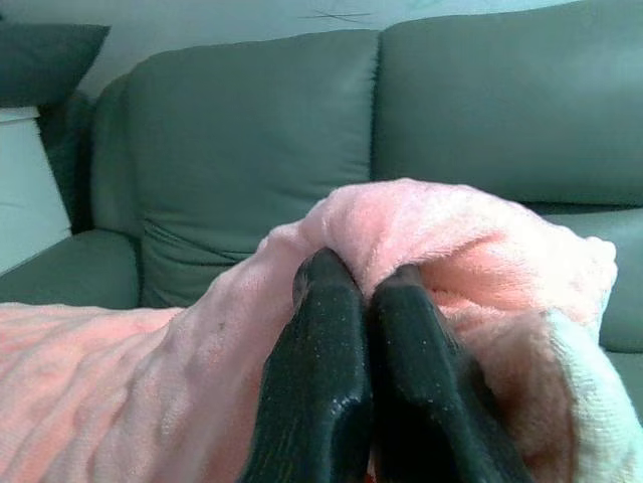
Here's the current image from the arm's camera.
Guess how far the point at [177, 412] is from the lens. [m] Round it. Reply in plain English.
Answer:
The z-distance from the camera to the point at [177, 412] is 0.12 metres.
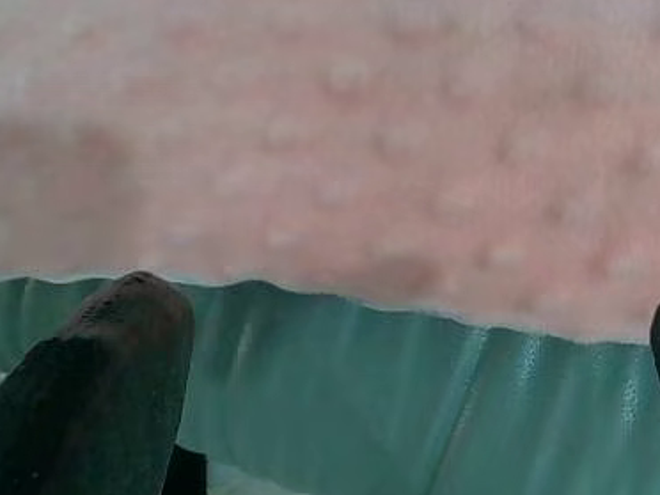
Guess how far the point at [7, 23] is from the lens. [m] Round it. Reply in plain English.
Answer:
The z-distance from the camera to the point at [7, 23] is 0.19 metres.
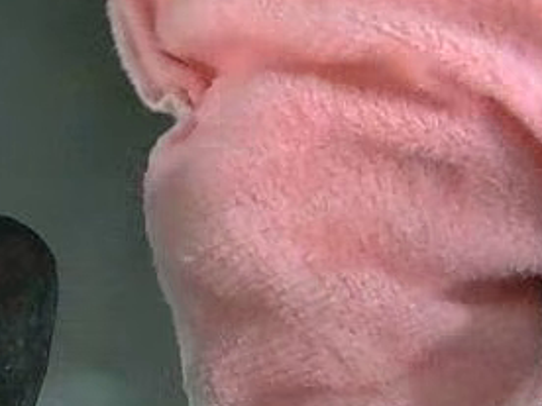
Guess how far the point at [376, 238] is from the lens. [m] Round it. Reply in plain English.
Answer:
The z-distance from the camera to the point at [376, 238] is 0.09 metres.
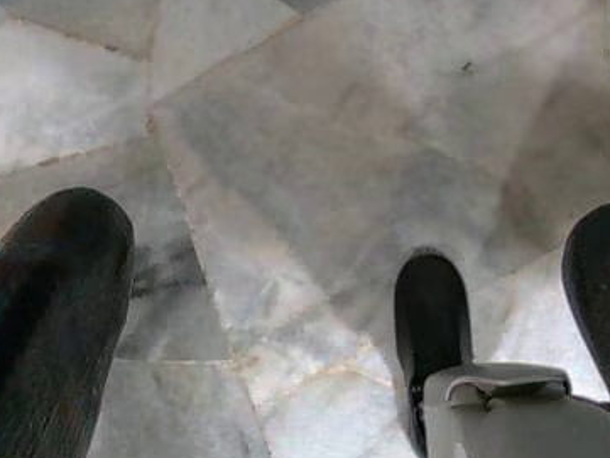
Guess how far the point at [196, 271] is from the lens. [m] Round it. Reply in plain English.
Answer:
The z-distance from the camera to the point at [196, 271] is 0.69 metres.
